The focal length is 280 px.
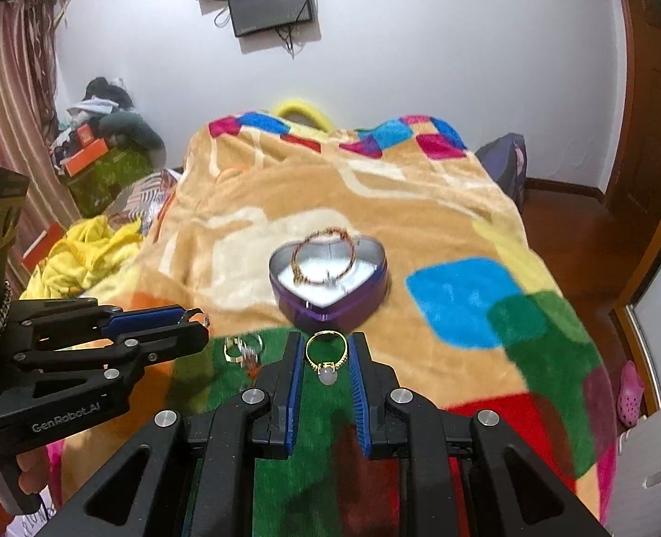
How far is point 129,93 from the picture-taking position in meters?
1.223

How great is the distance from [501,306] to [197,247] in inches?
13.23

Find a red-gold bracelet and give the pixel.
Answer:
(323,256)

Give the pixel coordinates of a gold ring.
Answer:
(326, 351)

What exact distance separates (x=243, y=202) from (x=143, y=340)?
0.291m

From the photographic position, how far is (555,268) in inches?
39.02

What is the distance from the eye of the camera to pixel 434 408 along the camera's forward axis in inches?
2.80

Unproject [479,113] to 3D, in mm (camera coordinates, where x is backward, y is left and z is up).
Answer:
(-1213, -804, 827)

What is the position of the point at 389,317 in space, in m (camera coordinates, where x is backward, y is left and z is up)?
(-0.219, -0.046, -0.039)

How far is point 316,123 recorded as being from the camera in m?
1.351

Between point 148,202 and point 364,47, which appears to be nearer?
point 148,202

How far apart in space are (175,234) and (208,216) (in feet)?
0.181

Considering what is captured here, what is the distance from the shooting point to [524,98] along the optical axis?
1077mm

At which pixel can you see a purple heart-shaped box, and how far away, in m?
(333, 309), 0.194 m

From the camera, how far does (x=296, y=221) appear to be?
0.341 m

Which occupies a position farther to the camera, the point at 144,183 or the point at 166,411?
the point at 144,183

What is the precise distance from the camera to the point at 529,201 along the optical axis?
1360mm

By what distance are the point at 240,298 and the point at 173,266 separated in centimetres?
11.3

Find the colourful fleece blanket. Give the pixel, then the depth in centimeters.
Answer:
(376, 188), 36.9 centimeters

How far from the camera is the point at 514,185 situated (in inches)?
44.47

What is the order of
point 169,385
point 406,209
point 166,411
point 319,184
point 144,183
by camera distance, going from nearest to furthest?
point 166,411, point 169,385, point 406,209, point 319,184, point 144,183
